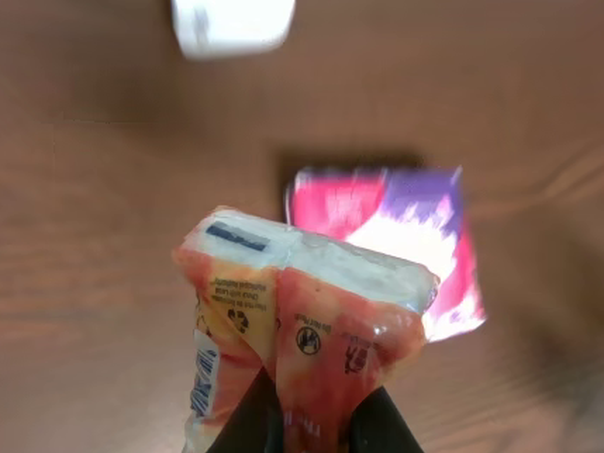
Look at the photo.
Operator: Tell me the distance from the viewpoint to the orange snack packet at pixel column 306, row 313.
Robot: Approx. 7.9 centimetres
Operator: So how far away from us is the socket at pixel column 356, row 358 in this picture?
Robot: No socket visible
